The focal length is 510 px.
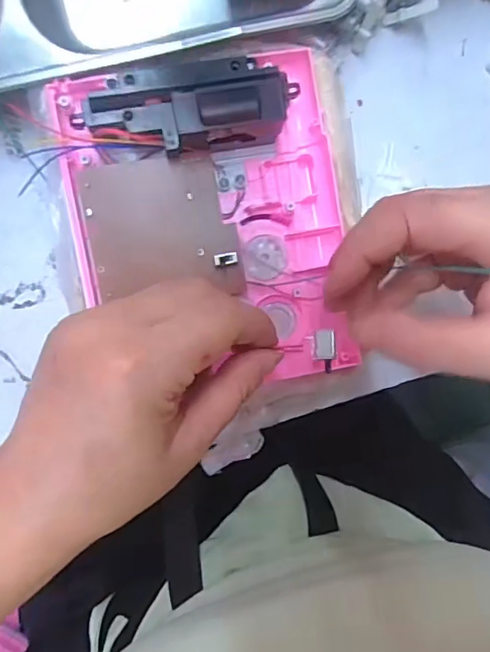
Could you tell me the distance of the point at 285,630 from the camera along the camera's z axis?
215 millimetres

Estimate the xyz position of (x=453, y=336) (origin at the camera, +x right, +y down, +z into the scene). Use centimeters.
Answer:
(7.9, 0.4, 19.5)

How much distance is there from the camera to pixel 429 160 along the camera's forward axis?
12.05 inches

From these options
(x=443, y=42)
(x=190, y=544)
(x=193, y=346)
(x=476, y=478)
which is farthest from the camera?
(x=476, y=478)

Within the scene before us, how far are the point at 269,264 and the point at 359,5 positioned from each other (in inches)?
5.75

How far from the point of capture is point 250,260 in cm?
27.1

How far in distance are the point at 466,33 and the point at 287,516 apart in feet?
1.061

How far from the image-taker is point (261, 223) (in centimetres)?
27.1

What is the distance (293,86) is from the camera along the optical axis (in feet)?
0.828

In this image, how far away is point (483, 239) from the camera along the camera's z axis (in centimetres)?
18.5

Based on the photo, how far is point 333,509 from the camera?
0.359 m

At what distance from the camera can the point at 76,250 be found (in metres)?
0.254

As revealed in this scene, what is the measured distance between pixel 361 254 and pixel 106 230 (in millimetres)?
129

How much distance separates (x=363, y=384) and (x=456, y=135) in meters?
0.159

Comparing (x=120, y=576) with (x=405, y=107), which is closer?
(x=405, y=107)

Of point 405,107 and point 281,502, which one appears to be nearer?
point 405,107

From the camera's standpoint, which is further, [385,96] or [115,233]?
[385,96]

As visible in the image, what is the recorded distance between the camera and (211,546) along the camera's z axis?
1.162ft

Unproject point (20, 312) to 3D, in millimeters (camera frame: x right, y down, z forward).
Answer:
(-129, -8, 296)

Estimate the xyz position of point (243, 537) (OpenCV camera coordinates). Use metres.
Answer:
(-0.001, 0.146, 0.354)

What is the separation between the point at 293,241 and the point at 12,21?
174 mm

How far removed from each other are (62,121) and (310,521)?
0.922ft

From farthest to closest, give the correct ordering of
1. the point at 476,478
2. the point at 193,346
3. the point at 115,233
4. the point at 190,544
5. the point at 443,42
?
the point at 476,478, the point at 190,544, the point at 443,42, the point at 115,233, the point at 193,346
